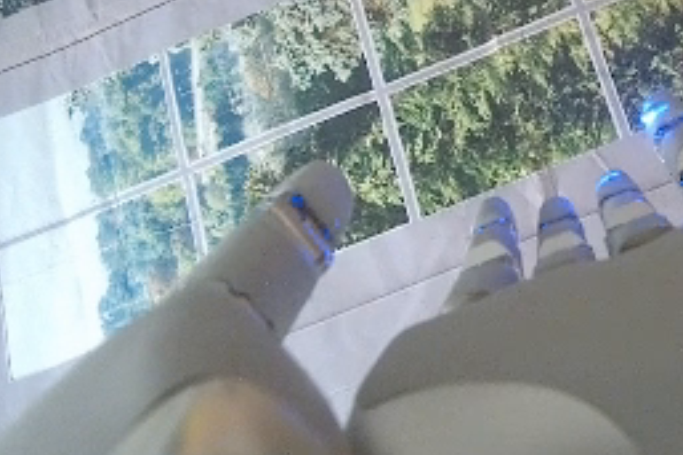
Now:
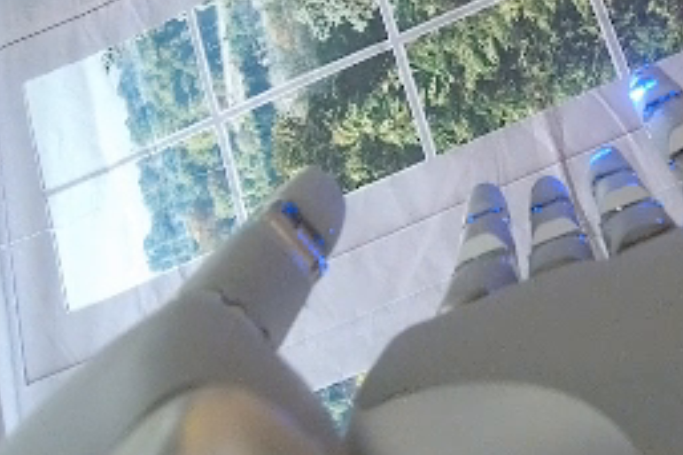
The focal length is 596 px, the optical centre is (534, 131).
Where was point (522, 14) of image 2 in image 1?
[517, 67]
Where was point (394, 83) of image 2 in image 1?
[378, 137]
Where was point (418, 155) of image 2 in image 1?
[401, 217]
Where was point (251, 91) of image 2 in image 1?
[223, 142]
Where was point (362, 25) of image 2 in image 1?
[346, 74]
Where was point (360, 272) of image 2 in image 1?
[332, 342]
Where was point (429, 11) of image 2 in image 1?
[417, 62]
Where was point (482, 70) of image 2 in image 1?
[473, 126]
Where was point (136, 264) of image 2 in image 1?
[89, 328]
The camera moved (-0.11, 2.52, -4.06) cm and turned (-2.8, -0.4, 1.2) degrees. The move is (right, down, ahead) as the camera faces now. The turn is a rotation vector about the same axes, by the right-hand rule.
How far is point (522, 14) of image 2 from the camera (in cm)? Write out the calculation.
In image 1: (517, 67)
Lens distortion: small, but non-square pixels can throw off triangulation
Depth by eye ≈ 57.6 cm
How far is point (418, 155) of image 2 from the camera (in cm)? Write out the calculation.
In image 1: (401, 217)
Lens distortion: small, but non-square pixels can throw off triangulation
Depth by eye ≈ 56.9 cm
